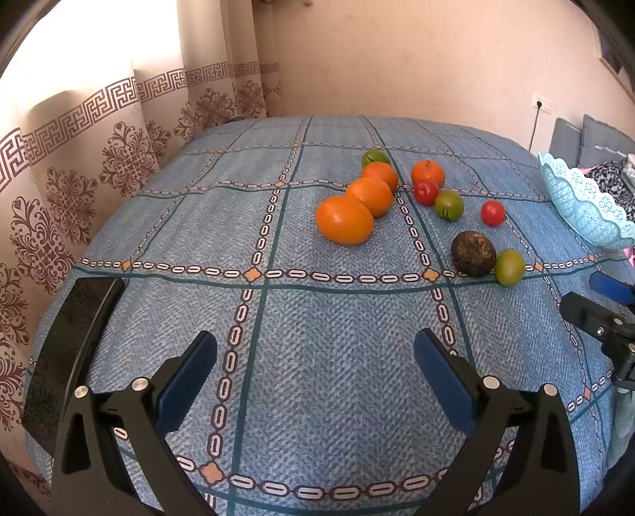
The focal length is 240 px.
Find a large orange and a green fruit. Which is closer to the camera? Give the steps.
Large orange: at (342, 219), depth ≈ 17.1 cm
Green fruit: at (510, 264), depth ≈ 13.8 cm
Compare the depths: 13.8 < 17.1
Closer to the camera: green fruit
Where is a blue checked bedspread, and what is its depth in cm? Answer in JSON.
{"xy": [316, 411], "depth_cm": 10.4}
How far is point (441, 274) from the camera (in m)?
0.16
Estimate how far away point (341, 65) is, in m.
0.89
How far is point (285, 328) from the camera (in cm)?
13.7
